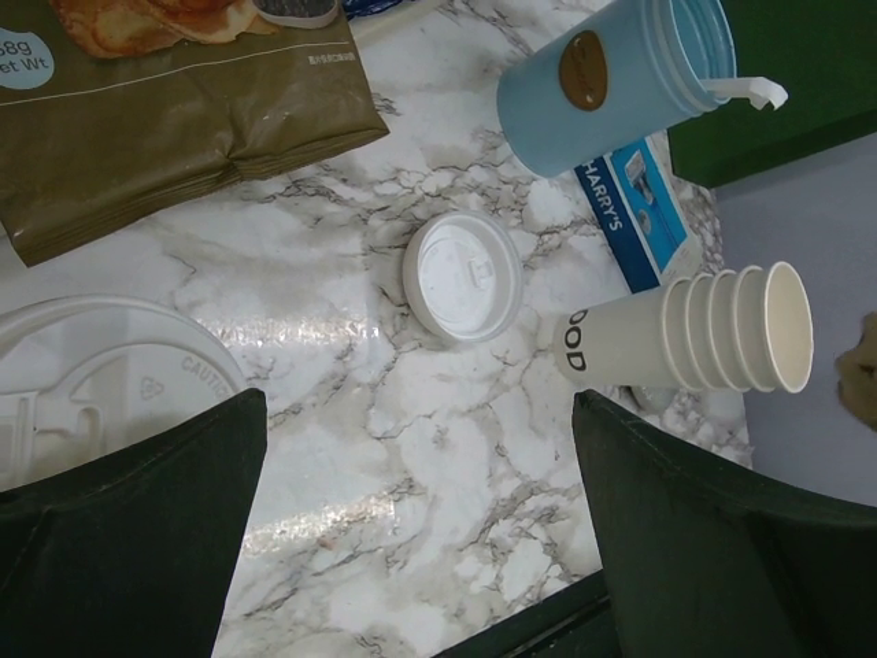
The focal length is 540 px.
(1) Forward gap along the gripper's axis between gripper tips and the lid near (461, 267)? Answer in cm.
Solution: 19.7
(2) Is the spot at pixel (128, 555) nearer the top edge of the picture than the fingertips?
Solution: no
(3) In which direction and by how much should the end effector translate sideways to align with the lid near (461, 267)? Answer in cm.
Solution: right 2.0
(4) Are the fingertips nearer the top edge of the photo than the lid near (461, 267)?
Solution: no
